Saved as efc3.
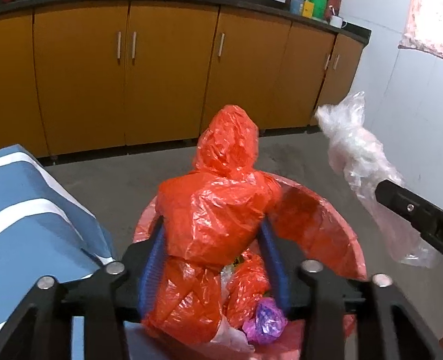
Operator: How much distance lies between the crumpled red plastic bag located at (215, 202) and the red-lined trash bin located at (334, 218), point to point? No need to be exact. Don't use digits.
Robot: twenty-seven centimetres
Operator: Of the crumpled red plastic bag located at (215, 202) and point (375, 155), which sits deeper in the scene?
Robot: point (375, 155)
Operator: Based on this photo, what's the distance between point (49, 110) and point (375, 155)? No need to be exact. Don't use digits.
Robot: one hundred six centimetres
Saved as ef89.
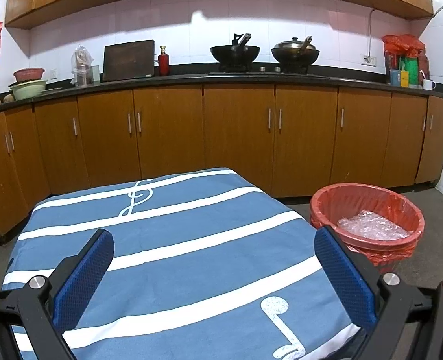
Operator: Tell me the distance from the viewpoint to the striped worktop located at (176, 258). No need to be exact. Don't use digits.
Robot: thirty-six centimetres
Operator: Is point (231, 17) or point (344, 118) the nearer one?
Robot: point (344, 118)
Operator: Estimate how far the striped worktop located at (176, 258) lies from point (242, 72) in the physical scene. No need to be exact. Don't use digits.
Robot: one hundred seventeen centimetres
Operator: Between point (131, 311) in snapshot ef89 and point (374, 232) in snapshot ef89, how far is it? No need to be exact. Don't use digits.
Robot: fifty centimetres
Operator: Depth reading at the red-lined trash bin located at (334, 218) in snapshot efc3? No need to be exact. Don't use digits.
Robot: thirty-two centimetres
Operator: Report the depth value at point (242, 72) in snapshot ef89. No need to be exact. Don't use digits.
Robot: one hundred twenty-six centimetres
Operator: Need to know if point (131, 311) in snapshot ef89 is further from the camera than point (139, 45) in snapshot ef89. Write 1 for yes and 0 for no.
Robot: 0
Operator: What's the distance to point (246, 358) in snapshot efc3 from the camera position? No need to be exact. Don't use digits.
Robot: sixteen centimetres
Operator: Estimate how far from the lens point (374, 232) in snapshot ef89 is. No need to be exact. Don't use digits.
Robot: forty-six centimetres
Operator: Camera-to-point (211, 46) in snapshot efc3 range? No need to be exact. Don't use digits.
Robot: ninety-three centimetres
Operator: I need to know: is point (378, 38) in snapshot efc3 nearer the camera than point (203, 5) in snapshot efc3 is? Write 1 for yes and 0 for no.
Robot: 0
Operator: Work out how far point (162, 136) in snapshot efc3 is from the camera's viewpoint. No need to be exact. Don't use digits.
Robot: one hundred fourteen centimetres
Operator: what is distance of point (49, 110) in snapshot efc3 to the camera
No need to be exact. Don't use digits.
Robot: seventy-eight centimetres
